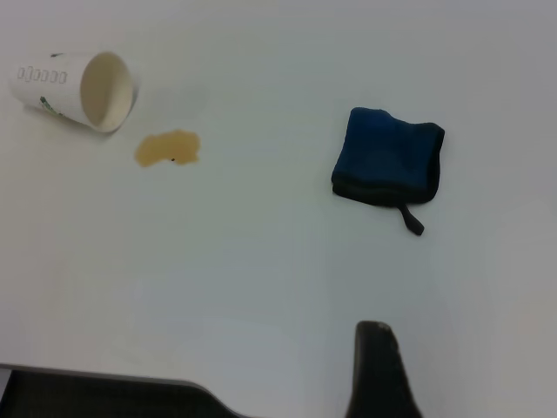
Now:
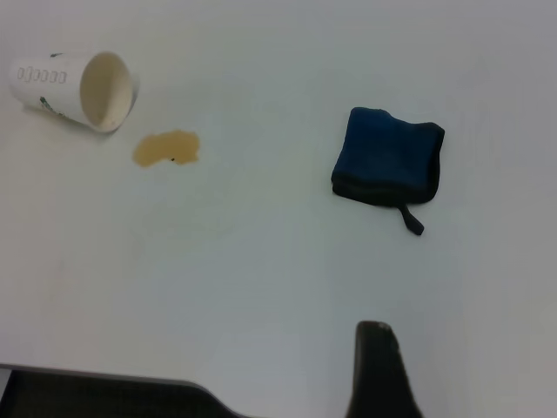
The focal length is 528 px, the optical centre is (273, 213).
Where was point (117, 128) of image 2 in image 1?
[117, 128]
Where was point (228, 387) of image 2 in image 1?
[228, 387]
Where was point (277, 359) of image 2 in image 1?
[277, 359]
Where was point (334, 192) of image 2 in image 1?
[334, 193]
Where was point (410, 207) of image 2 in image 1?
[410, 207]
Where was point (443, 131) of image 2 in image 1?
[443, 131]
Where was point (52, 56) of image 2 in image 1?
[52, 56]
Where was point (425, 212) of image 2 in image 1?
[425, 212]
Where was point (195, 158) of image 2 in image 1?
[195, 159]
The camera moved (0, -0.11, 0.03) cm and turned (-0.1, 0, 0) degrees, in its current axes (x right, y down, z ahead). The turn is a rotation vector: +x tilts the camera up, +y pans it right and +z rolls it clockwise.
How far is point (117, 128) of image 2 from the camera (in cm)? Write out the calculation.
Match in image 1: (117, 128)
Lens distortion: small
Corrected for the turn = (117, 128) rotated by (0.1, 0, 0) degrees = (117, 127)
Parallax in y = 127 - 128 = -1 px, too small to triangulate
Estimated depth ~ 62.0 cm
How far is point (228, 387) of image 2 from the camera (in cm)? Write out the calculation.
Match in image 1: (228, 387)
Lens distortion: small
Corrected for the turn = (228, 387) rotated by (0.1, 0, 0) degrees = (228, 386)
Parallax in y = 386 - 387 = -1 px, too small to triangulate
Estimated depth ~ 45.2 cm
